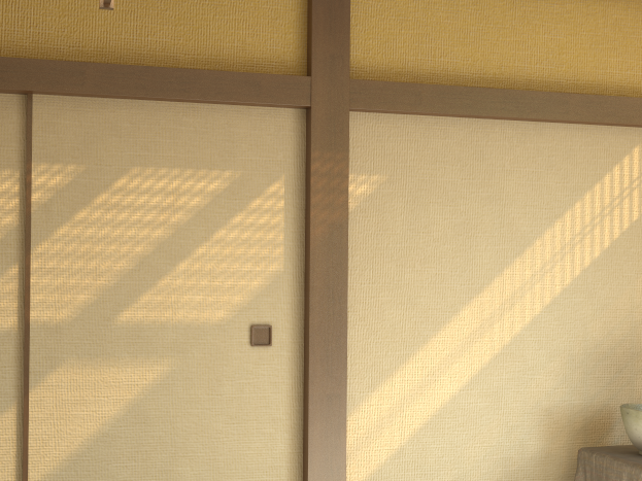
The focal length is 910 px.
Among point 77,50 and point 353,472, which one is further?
point 353,472

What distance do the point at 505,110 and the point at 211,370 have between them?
193 centimetres

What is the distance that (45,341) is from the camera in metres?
3.97

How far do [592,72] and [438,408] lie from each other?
1.90 metres

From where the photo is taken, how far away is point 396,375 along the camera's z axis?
4.47m

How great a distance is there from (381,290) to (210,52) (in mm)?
1398

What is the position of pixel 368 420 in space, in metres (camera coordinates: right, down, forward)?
(0.23, 0.87, 4.42)

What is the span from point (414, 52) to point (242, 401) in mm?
1896

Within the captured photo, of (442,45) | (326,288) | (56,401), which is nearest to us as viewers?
(56,401)

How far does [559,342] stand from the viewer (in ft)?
15.6

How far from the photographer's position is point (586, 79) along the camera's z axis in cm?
486

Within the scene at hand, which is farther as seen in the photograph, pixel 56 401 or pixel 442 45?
pixel 442 45

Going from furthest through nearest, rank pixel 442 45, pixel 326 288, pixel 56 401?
pixel 442 45, pixel 326 288, pixel 56 401

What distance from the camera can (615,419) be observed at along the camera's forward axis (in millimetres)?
4835

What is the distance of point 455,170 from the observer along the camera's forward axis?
4616 mm

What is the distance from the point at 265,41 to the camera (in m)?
4.34

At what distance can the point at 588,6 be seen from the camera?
16.0ft

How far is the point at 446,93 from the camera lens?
4.54 meters

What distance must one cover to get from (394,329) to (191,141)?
4.37ft

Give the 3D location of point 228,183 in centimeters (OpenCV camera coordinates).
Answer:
(-43, -26, 426)

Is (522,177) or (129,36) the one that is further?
(522,177)

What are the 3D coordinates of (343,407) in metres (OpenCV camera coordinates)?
(0.11, 0.79, 4.30)

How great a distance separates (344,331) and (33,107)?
1753 mm
